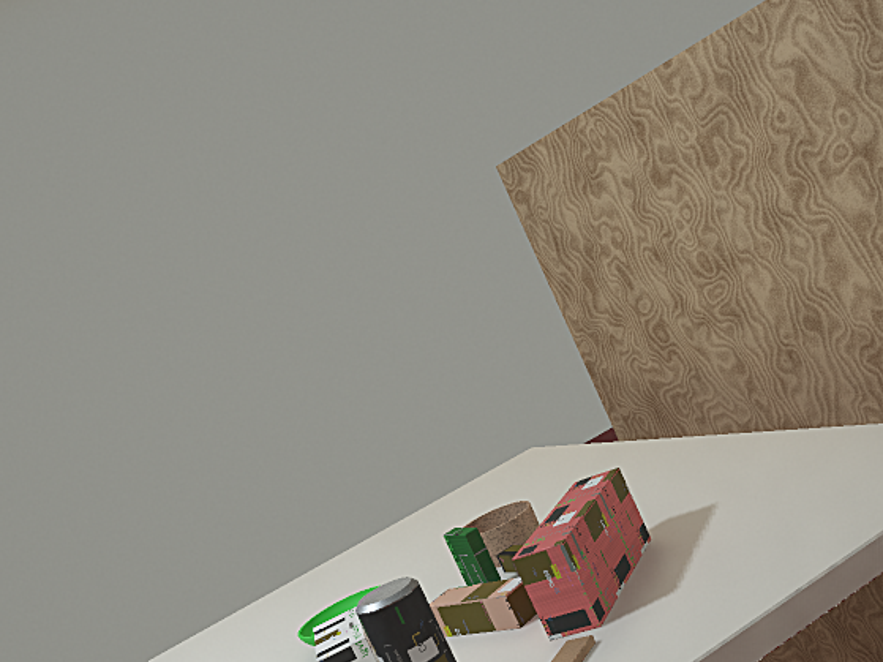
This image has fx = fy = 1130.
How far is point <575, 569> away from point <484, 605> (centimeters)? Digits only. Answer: 14.7
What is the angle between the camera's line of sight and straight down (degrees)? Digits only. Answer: 87
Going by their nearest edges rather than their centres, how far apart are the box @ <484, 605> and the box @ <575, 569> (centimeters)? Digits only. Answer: 3.7
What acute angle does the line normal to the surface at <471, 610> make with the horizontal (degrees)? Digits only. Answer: 0
